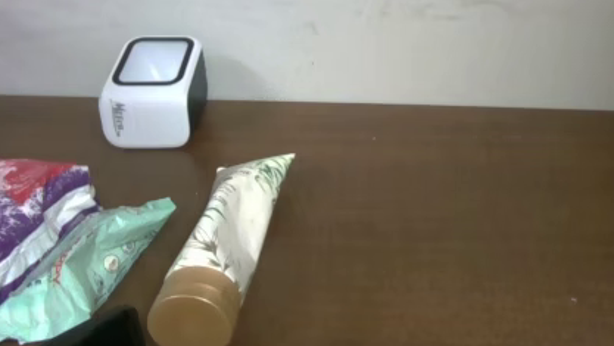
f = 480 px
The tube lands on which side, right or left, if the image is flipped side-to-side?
right
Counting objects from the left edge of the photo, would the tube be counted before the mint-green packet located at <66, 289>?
no
